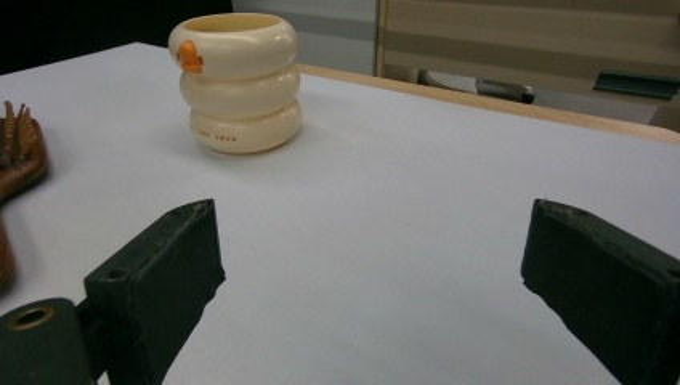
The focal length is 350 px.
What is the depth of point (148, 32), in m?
1.124
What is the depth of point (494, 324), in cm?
17.2
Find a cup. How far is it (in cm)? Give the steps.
Position in the image: (236, 82)
Edges: (181, 86), (299, 79)
Size in the image = sqrt((299 - 181)^2 + (86 - 79)^2) = 118 px
Physical size ≈ 9.6 cm
Depth = focal length * physical size / size in the image = 350 * 9.6 / 118 = 28.5 cm
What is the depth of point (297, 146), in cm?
31.8
